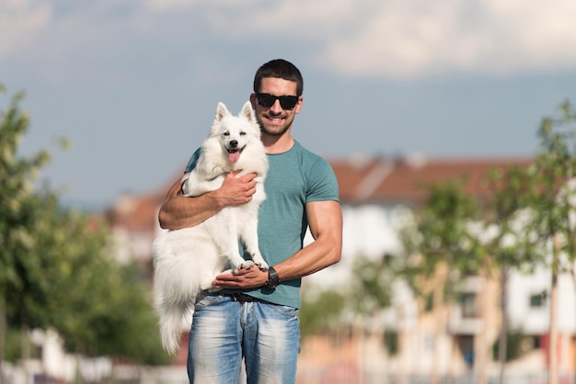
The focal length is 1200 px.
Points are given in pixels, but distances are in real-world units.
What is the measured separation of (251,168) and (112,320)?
1605 inches

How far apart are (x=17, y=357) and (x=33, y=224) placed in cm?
5945

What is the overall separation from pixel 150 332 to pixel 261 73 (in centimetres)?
5093

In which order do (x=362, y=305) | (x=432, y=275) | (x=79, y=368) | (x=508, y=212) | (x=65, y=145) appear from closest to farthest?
(x=65, y=145)
(x=508, y=212)
(x=432, y=275)
(x=79, y=368)
(x=362, y=305)

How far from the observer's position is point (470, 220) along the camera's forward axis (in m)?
29.8

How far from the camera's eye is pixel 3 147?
18.5 meters

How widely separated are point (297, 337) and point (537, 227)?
37.8 ft

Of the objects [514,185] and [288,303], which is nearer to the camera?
[288,303]

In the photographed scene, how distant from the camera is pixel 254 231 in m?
6.73

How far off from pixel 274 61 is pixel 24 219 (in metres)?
14.2

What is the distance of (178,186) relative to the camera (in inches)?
276

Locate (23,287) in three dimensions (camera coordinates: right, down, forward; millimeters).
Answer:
(-5387, 1939, 24406)

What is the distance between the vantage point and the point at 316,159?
6797mm

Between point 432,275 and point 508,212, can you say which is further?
point 432,275

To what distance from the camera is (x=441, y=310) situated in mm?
38375

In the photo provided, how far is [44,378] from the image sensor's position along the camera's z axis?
127ft

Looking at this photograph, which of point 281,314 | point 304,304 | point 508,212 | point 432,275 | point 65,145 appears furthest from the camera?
point 304,304

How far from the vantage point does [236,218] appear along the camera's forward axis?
22.1 ft

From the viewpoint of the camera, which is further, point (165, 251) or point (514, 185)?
point (514, 185)

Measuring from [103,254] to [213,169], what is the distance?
3684 cm

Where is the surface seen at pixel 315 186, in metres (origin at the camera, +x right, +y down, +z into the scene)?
(0.15, -0.03, 6.73)

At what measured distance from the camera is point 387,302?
5359cm

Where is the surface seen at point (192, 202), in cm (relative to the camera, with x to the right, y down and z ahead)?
(-54, 6, 677)
